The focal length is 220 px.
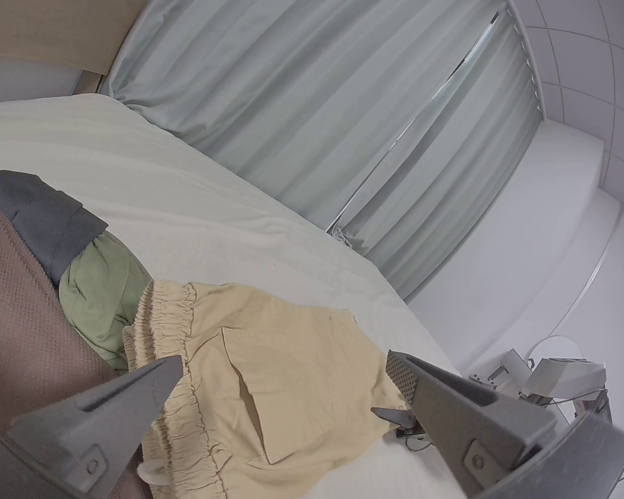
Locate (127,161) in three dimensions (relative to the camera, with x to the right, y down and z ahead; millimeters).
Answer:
(-379, -187, 340)

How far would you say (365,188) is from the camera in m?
1.339

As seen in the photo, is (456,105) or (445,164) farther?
(445,164)

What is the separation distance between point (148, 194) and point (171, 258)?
163 mm

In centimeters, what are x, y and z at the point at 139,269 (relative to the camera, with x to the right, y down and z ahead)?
(-16.9, 2.0, 17.7)

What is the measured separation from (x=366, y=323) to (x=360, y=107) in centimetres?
105.0

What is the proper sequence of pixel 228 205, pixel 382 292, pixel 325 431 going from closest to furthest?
pixel 325 431
pixel 228 205
pixel 382 292

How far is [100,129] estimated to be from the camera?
0.339 m

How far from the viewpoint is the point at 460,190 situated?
1.606 meters

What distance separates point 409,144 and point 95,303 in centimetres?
152.2

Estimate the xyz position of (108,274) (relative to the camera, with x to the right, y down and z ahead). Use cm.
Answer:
(-16.8, 2.2, 13.4)

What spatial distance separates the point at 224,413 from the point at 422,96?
5.255 ft

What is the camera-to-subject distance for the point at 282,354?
0.753 ft

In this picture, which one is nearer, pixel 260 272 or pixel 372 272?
pixel 260 272

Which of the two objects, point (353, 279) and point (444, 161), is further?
point (444, 161)

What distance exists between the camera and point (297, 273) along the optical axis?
0.530m

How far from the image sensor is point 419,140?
1.238m

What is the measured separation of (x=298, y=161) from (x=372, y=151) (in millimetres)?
448

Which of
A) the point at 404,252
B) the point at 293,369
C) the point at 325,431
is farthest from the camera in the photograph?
the point at 404,252

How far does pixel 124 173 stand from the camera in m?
0.305

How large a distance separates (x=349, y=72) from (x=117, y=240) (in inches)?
47.42

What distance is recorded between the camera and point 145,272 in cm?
18.3

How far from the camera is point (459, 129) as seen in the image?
1.269 m
